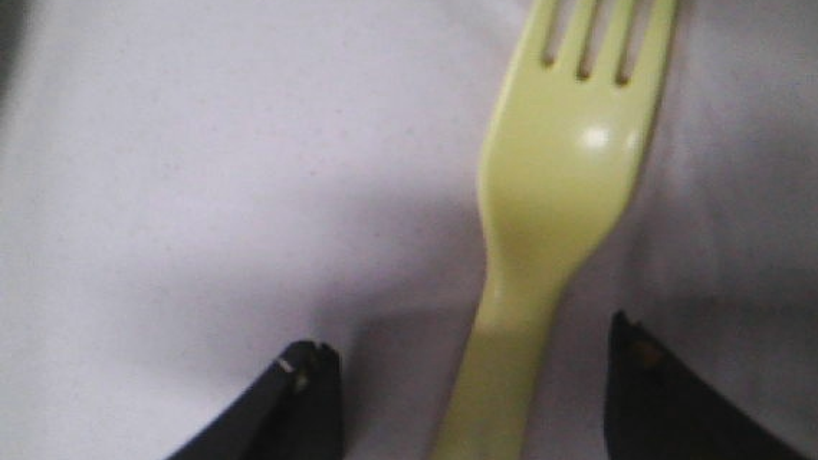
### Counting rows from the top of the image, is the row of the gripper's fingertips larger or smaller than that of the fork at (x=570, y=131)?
Larger.

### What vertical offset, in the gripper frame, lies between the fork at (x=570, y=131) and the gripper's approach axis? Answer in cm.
Up by 4.0 cm.

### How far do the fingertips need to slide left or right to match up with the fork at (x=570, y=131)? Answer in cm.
Right by 1.6 cm.

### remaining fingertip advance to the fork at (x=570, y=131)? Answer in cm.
1.4 cm.

